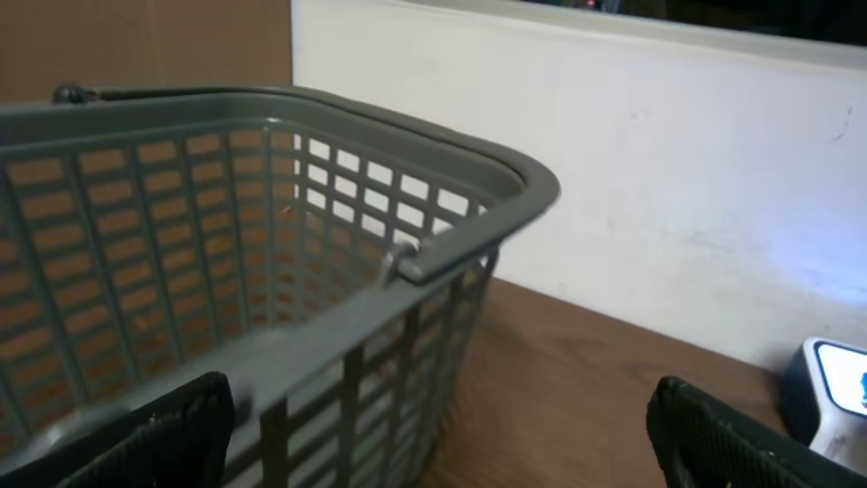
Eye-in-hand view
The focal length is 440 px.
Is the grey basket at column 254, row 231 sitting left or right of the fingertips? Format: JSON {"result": "left"}
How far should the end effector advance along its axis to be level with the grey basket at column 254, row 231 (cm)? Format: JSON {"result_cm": 29.4}
